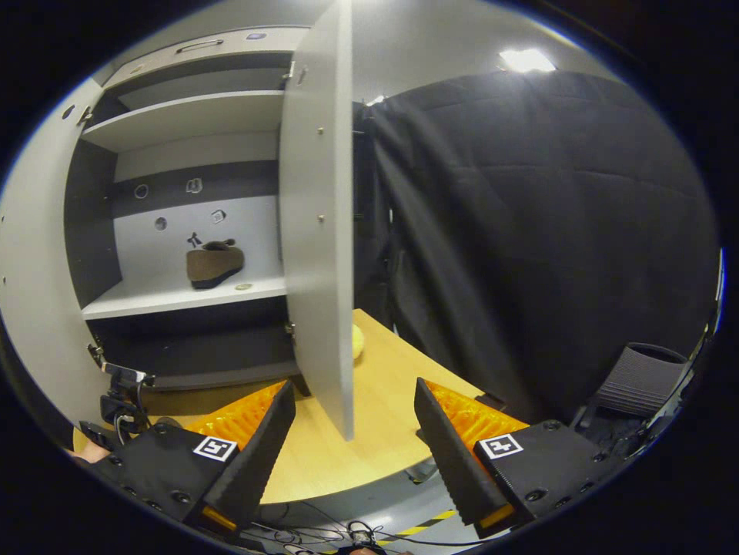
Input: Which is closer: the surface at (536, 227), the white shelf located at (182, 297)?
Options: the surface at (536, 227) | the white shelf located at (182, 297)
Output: the white shelf located at (182, 297)
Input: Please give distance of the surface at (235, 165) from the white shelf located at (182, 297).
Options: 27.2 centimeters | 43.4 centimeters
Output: 43.4 centimeters
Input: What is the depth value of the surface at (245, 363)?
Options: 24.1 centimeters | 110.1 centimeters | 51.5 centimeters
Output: 51.5 centimeters
